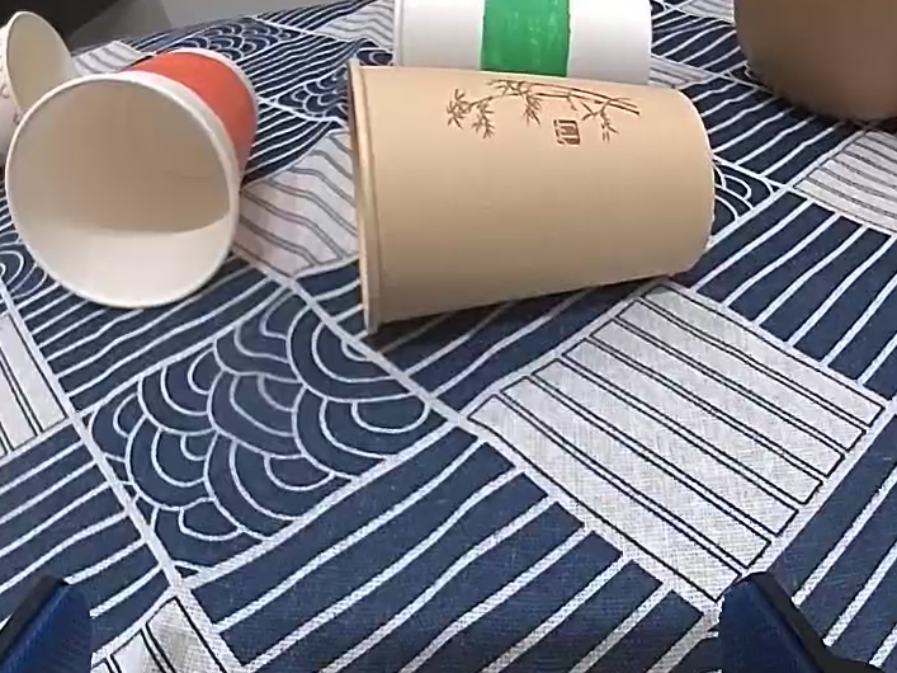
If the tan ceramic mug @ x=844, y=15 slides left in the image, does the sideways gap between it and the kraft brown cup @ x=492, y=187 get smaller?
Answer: Yes.
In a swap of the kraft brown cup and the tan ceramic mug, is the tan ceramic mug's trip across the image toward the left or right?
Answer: Left.
